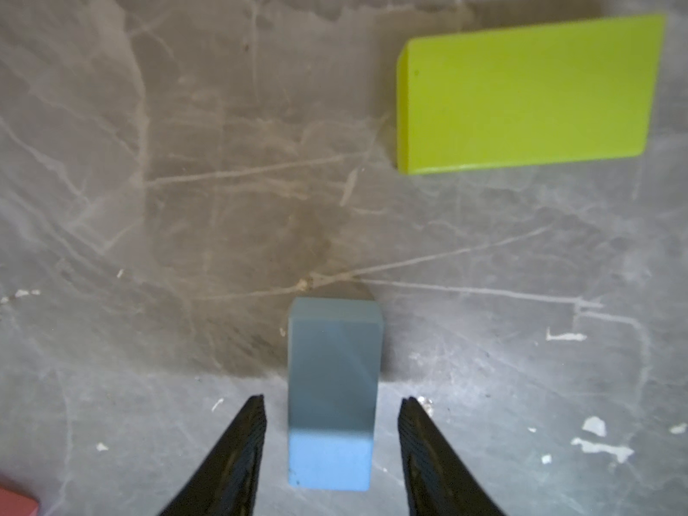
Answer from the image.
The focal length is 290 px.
[request] Reading the image from left to right, which do you come to first, the blue block at (335, 328) or the lime green block at (524, 95)?
[reply] The blue block
[request] In a mirrored, selfie-style preview of this shot, which way from the blue block at (335, 328) is the lime green block at (524, 95): right or left?
[reply] Left
[request] Going from the top of the image toward the bottom, which do you get to later: the blue block at (335, 328) or the lime green block at (524, 95)?
[reply] The blue block
